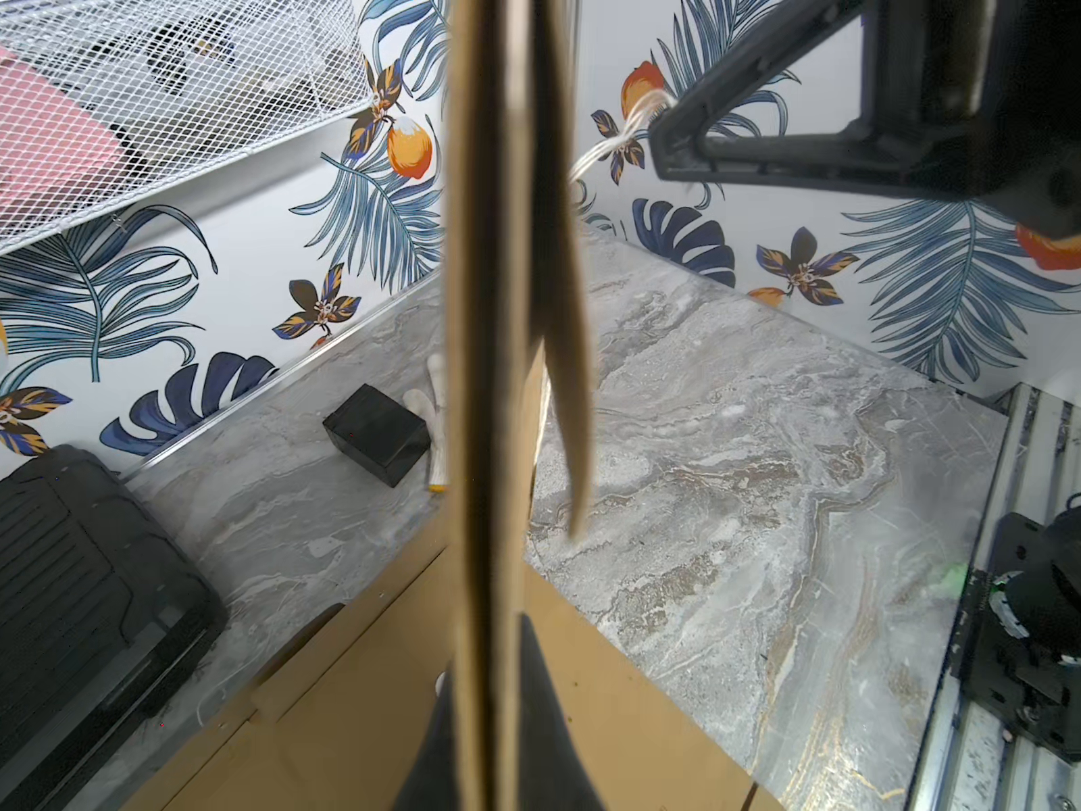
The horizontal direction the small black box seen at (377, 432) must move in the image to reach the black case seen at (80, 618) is left.
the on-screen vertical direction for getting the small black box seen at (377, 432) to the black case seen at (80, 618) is down
